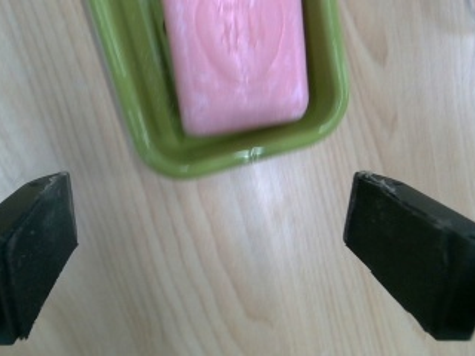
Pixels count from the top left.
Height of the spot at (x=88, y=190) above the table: 0.0 cm
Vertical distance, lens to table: 16.6 cm
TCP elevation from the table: 5.9 cm
